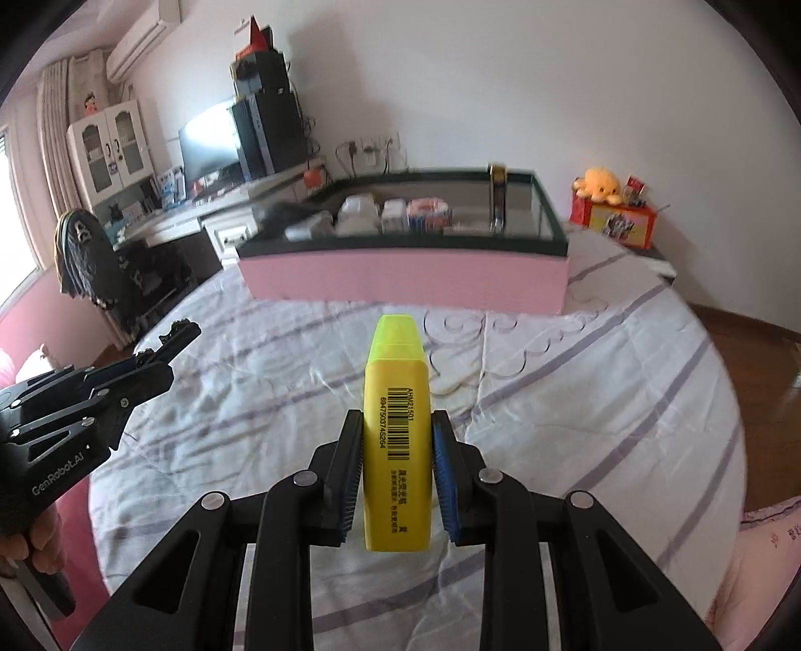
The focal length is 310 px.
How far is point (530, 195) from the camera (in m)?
0.344
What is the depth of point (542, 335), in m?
0.188
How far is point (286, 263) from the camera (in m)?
0.246
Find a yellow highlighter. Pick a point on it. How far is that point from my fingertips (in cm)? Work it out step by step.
Where the fingertips would meet: pixel (397, 428), depth ≈ 12.9 cm
Yellow highlighter: pixel (396, 471), depth ≈ 9.8 cm
Ahead = object depth − fingertip depth = 9.8 − 12.9 = -3.1 cm
Right of the fingertips ≈ -0.1 cm
Down from the fingertips ≈ 0.7 cm
Straight-line distance = √(ahead² + right² + down²) = √((-3.1)² + (-0.1)² + 0.7²) = 3.2 cm
